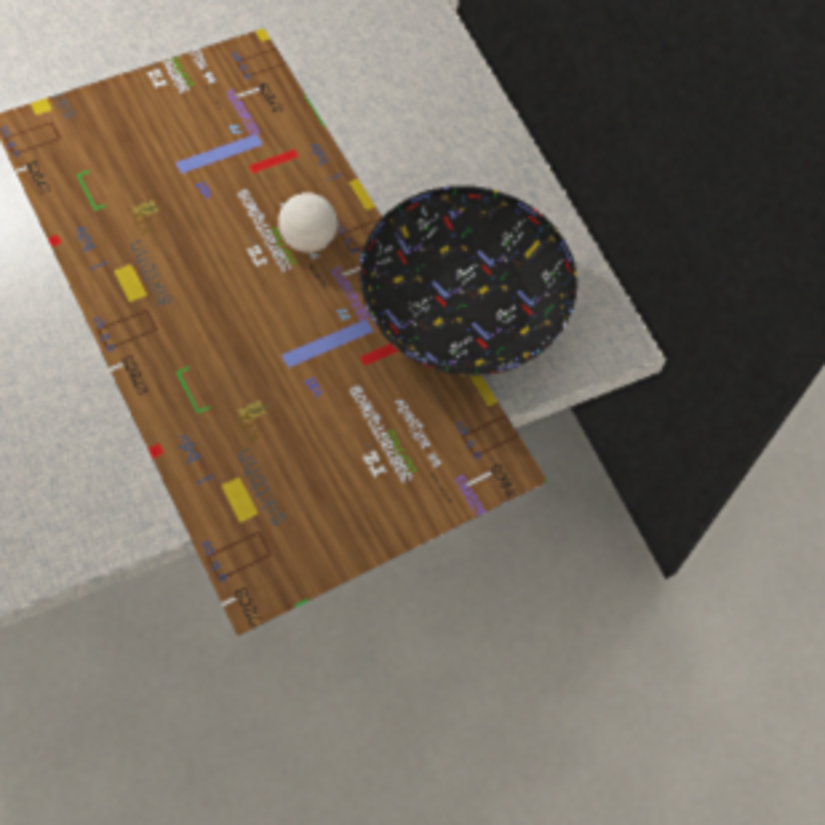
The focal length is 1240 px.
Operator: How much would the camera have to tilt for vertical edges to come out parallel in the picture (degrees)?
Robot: 63 degrees
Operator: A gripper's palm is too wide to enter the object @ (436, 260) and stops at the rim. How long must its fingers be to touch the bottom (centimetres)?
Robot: 4.7 cm
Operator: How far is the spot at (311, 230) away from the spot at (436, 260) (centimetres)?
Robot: 12.9 cm
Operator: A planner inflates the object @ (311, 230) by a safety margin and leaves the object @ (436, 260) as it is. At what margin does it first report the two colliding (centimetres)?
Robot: 4.0 cm
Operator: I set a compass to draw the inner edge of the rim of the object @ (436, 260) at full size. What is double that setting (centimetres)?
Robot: 20.2 cm
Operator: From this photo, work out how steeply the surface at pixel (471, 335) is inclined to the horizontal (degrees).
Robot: 0 degrees
